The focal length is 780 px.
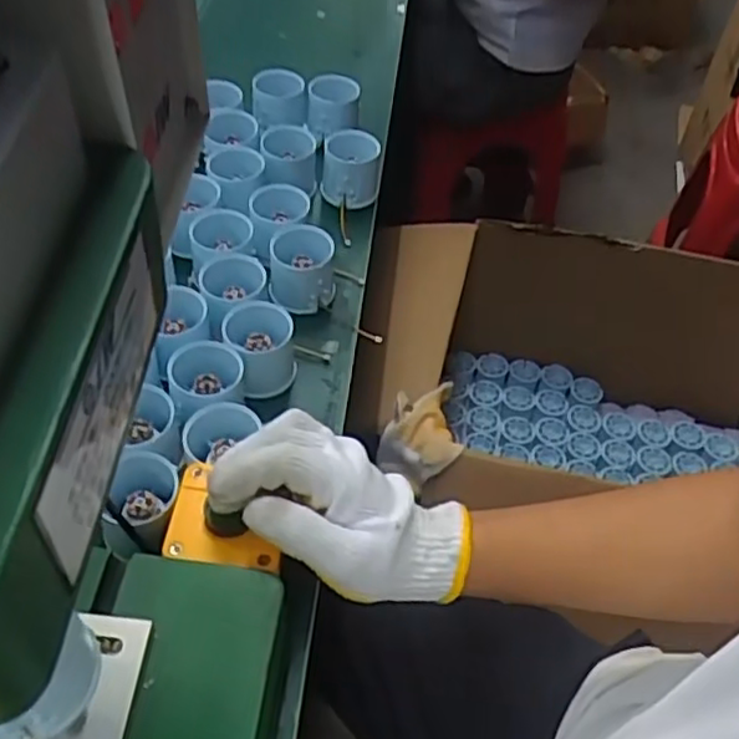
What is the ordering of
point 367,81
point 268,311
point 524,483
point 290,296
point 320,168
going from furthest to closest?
point 367,81 > point 524,483 > point 320,168 > point 290,296 > point 268,311

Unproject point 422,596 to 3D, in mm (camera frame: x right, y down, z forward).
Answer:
(32, 139, 478)

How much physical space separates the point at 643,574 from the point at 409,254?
87.7 cm

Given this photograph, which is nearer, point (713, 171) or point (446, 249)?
point (446, 249)

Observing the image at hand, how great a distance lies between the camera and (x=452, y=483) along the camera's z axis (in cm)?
94.1

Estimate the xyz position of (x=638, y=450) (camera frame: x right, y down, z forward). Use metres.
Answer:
(0.460, 0.139, 1.336)

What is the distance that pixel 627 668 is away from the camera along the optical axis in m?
0.586

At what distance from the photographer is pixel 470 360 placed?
146.9cm

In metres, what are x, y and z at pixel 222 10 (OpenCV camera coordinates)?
(-0.199, -0.484, 1.054)

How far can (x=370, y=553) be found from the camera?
0.432 meters

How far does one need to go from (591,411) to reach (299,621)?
3.403 feet

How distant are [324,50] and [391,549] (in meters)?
0.782

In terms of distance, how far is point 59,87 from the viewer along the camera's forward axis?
173mm

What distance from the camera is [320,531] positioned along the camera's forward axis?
427mm

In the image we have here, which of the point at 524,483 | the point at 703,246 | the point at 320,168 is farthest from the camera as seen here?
the point at 703,246

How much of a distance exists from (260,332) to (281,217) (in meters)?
0.130

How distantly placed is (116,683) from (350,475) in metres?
0.159

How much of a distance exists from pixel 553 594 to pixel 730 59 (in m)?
2.083

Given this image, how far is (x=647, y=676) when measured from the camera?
0.562 metres

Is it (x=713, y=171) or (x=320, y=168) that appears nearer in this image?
(x=320, y=168)

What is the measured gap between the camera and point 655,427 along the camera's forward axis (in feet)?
4.550

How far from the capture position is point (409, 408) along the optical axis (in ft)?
3.133

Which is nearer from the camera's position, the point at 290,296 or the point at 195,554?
the point at 195,554
